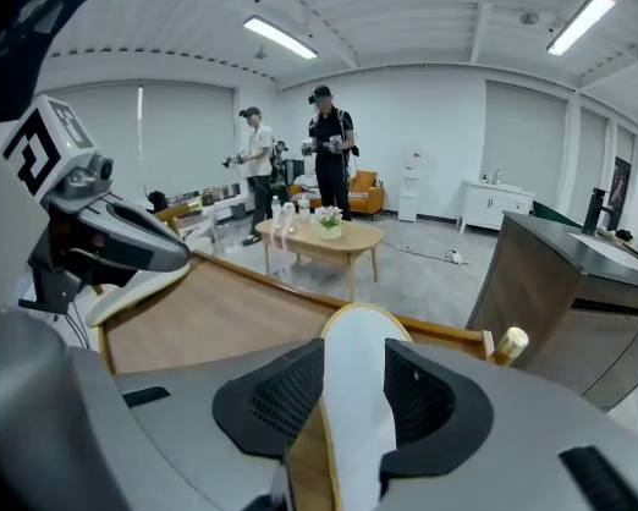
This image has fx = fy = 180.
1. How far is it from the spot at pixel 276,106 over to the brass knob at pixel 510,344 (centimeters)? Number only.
481.3
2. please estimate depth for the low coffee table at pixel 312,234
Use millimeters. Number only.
1179
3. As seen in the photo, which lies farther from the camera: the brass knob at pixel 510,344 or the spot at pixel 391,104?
spot at pixel 391,104
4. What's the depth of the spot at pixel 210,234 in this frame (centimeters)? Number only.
221.2
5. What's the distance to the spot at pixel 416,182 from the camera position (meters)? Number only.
2.462
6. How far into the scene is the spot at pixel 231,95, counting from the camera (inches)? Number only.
109.4
